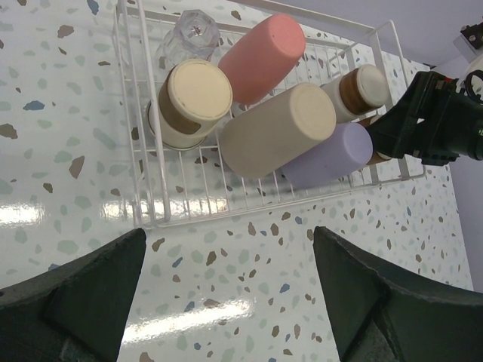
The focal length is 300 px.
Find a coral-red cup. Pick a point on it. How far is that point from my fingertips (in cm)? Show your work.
Where the fingertips would meet: at (230, 232), depth ≈ 14.8 cm
Coral-red cup: at (259, 62), depth ≈ 33.1 cm
Forward = object depth - fingertip depth = 33.1 - 14.8 = 18.3 cm
Right of the fingertips ≈ 2.3 cm
Down from the fingertips ≈ -16.1 cm
Distance = √(forward² + right² + down²) = √(18.3² + 2.3² + (-16.1)²) = 24.5 cm
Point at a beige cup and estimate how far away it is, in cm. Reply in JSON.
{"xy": [281, 128], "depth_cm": 28.8}
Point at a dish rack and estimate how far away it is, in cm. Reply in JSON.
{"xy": [182, 188], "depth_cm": 39.1}
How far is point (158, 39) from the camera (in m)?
0.409
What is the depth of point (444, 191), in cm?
71.3
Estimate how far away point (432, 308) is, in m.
0.057
